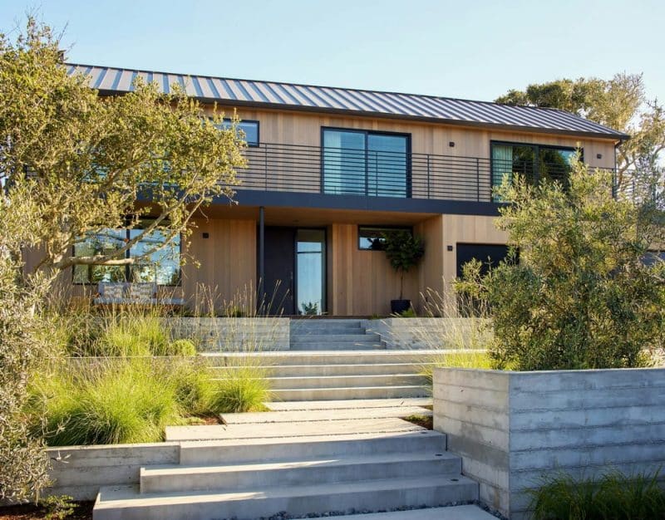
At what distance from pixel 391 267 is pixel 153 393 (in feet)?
33.4

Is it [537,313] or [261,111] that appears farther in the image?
[261,111]

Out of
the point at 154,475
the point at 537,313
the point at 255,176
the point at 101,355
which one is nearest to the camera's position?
the point at 154,475

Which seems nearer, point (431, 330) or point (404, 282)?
point (431, 330)

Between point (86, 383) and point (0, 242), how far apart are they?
69.2 inches

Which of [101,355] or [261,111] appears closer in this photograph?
[101,355]

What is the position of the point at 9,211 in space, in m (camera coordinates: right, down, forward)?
(-2.31, -0.35, 4.48)

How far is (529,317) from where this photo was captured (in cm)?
560

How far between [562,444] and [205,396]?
139 inches

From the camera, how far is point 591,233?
5.56 m

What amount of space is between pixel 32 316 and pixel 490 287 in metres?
3.74

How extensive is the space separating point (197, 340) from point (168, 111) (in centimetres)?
313

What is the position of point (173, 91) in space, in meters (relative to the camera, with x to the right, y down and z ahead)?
(-2.16, -2.29, 8.52)

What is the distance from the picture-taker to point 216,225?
14219 millimetres

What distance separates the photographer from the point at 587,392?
4.85 m

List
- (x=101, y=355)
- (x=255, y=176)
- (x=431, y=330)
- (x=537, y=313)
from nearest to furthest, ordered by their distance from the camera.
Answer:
1. (x=537, y=313)
2. (x=101, y=355)
3. (x=431, y=330)
4. (x=255, y=176)

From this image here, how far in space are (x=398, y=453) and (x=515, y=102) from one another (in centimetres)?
2442

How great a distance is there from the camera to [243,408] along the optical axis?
662 centimetres

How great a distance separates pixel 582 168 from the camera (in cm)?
612

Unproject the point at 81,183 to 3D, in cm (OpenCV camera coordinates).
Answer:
(-298, -91, 746)

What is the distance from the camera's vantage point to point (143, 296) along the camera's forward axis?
10.2 meters

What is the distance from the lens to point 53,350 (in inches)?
178

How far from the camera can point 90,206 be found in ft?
24.2
